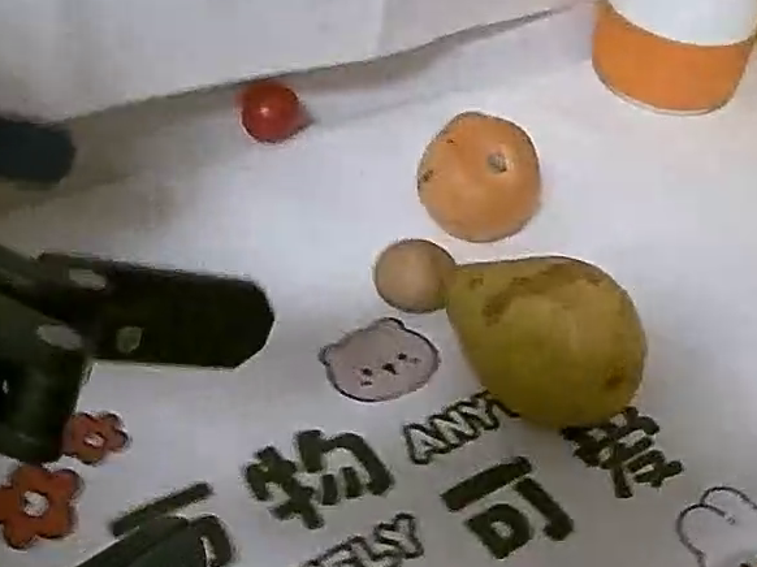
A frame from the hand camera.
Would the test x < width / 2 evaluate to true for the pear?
no
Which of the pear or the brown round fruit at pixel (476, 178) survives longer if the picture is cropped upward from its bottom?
the brown round fruit
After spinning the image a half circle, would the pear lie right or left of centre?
left
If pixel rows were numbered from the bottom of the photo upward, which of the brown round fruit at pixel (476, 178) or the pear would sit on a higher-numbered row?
the brown round fruit
